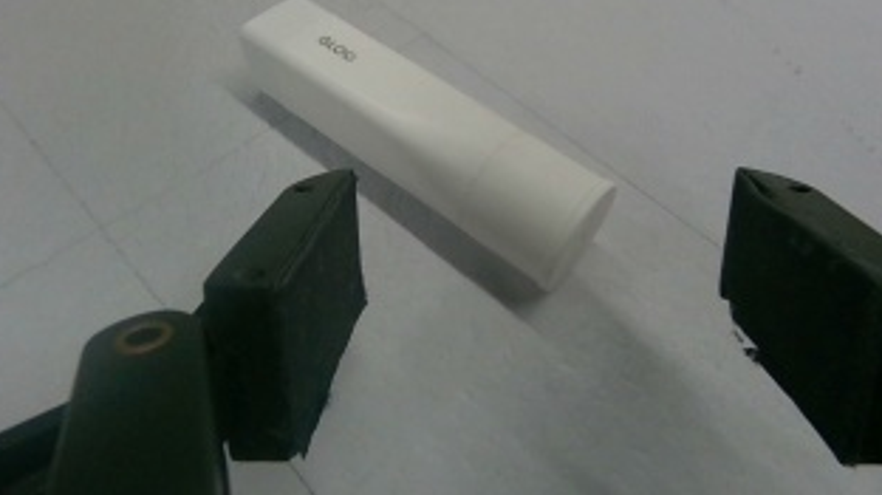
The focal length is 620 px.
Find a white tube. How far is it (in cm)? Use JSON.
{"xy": [481, 171], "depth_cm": 11.9}
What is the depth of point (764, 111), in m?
0.168
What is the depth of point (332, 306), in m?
0.082
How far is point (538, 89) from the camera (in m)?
0.164
